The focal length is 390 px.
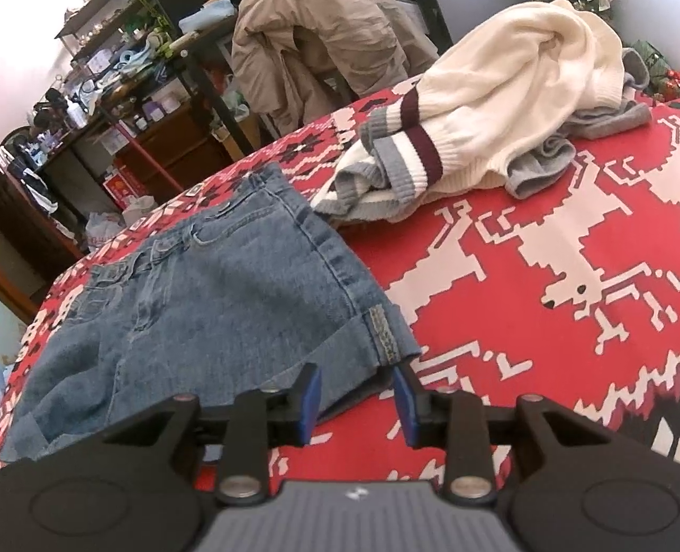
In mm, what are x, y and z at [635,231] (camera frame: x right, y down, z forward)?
(185, -29, 194)

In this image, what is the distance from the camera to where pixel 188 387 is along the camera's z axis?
0.26 metres

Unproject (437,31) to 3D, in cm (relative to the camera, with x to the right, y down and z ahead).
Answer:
(37.2, -95.5, 128.0)

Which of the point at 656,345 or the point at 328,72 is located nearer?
the point at 656,345

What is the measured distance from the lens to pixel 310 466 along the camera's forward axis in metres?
0.20

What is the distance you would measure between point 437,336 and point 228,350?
14.9cm

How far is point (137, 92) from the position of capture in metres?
1.54

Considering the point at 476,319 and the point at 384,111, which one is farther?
the point at 384,111

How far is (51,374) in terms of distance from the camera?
0.34 metres

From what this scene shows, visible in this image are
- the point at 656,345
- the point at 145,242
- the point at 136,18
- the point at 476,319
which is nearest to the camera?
the point at 656,345

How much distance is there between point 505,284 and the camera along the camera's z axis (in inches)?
8.62

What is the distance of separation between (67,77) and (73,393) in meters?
2.22

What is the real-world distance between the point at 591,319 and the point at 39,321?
0.80m

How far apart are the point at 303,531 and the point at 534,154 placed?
0.997 ft

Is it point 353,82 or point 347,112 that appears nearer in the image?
point 347,112

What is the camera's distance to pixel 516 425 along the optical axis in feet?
0.26

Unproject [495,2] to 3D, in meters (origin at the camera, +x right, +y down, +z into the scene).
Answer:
(0.592, -1.071, 1.170)

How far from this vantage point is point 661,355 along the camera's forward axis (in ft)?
0.47

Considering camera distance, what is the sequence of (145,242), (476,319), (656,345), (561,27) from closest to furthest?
(656,345)
(476,319)
(561,27)
(145,242)

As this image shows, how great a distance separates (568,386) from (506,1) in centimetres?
160.7

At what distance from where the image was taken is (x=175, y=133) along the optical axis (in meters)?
1.64

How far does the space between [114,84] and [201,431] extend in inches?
75.83

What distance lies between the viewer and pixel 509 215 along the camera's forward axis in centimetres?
25.4
